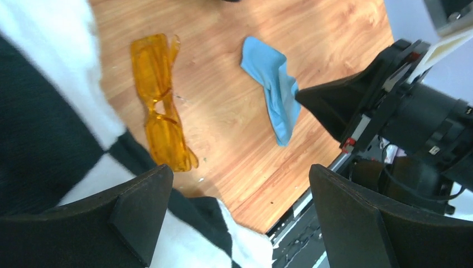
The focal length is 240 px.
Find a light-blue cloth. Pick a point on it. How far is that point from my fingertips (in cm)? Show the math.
Where the fingertips would meet: at (239, 166), depth ≈ 14.9 cm
Light-blue cloth: at (263, 61), depth ≈ 33.0 cm
Forward = object depth − fingertip depth = 33.0 − 14.9 = 18.1 cm
Right of the fingertips ≈ 3.2 cm
Down from the fingertips ≈ -12.1 cm
Distance = √(forward² + right² + down²) = √(18.1² + 3.2² + (-12.1)²) = 22.0 cm
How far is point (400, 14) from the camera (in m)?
0.51
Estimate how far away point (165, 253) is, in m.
0.15
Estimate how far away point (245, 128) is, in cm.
32.9
